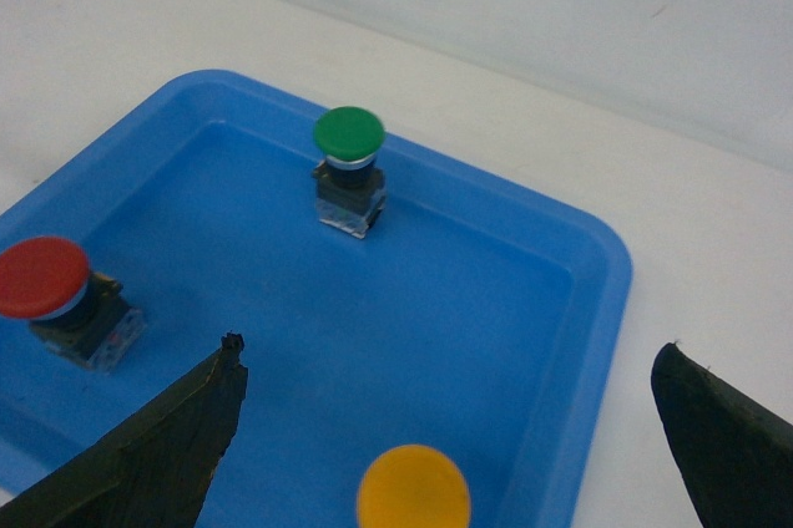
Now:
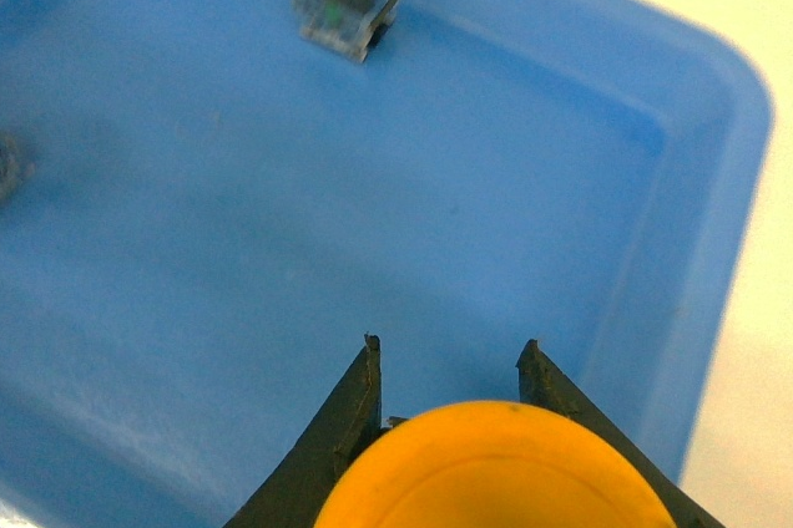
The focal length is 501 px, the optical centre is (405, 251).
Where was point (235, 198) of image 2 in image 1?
[280, 340]
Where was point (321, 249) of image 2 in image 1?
[339, 373]
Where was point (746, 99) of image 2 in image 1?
[614, 258]
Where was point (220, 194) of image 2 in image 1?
[270, 338]
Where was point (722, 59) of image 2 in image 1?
[598, 231]
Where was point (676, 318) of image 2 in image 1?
[570, 409]
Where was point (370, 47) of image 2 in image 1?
[367, 228]
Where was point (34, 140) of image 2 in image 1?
[146, 306]
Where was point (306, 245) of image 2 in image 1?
[329, 371]
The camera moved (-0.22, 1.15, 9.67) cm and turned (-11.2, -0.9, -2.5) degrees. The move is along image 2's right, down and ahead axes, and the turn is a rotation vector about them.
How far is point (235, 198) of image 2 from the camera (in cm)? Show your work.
Same point in image 1: (280, 340)
Lens distortion: small
Corrected for the turn = (280, 340) rotated by (11.2, 0.9, 2.5) degrees = (288, 236)
Disparity in x = 288 - 235 = 53 px
Pixels from centre = 288 - 405 = -117 px
Depth = (focal length * move right - pixels from centre * move ahead) / disparity = (501 * (-0.22) - (-117) * 9.67) / 53 = (-110.22 - (-1131.39)) / 53 = 1021.17 / 53 = 19.3 cm
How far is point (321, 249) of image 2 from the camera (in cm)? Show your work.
Same point in image 1: (339, 373)
Lens distortion: small
Corrected for the turn = (339, 373) rotated by (11.2, 0.9, 2.5) degrees = (346, 270)
Disparity in x = 346 - 321 = 25 px
Pixels from centre = 346 - 405 = -59 px
Depth = (focal length * move right - pixels from centre * move ahead) / disparity = (501 * (-0.22) - (-59) * 9.67) / 25 = (-110.22 - (-570.53)) / 25 = 460.31 / 25 = 18.4 cm
